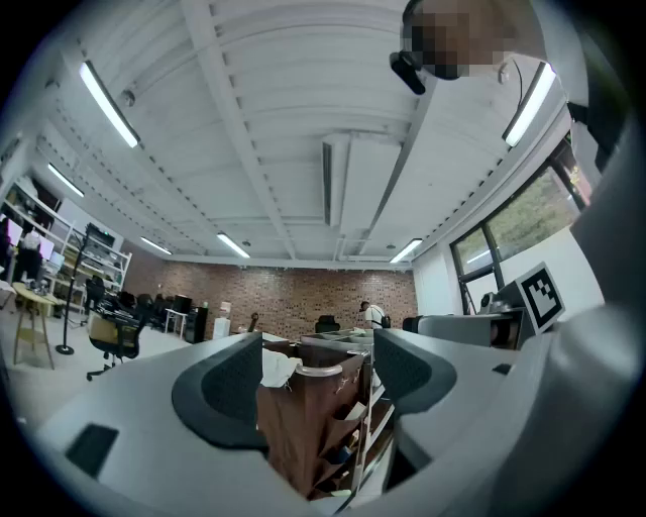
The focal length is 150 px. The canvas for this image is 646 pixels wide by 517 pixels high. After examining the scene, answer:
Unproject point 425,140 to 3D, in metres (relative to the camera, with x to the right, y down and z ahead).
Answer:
(1.167, -1.311, 1.284)

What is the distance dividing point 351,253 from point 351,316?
5.488 ft

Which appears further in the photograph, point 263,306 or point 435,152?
point 263,306

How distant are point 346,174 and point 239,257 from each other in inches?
165.97

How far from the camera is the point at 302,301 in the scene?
12.837ft

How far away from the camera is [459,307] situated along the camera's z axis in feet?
8.253

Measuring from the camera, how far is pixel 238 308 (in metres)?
3.839

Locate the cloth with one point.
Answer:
(277, 368)

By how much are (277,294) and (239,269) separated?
4.858 ft

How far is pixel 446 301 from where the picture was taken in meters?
2.772

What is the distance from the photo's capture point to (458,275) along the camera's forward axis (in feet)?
9.041

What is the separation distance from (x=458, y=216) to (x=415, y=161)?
5.683ft

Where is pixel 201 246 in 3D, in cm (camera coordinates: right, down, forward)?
(-402.6, -31.1, 429.1)

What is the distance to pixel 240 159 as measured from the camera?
142.1 centimetres

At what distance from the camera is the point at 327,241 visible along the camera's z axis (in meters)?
3.614

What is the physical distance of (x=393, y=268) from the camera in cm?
419.6

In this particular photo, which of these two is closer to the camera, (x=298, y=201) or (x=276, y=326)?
(x=298, y=201)

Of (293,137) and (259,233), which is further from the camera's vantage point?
(259,233)
